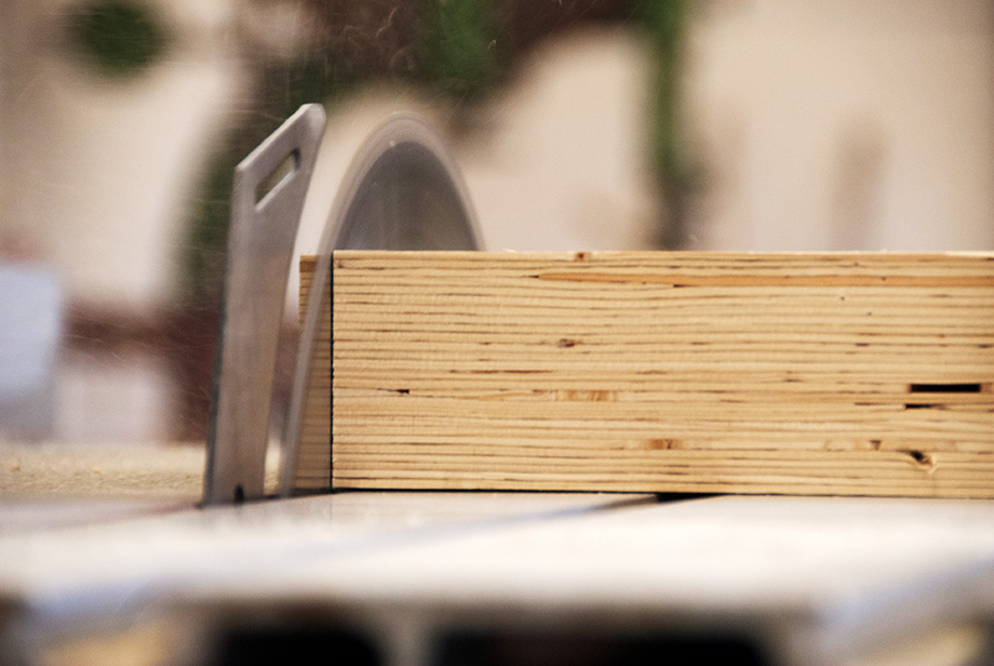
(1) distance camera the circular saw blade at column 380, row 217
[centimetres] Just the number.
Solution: 42.0
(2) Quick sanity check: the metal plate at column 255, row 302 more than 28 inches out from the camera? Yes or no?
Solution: No
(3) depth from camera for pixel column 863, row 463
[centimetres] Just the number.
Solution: 36.2
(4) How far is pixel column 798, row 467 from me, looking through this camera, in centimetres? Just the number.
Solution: 36.3
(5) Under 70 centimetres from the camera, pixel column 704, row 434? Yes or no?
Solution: Yes
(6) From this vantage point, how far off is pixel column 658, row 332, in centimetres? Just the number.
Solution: 37.1
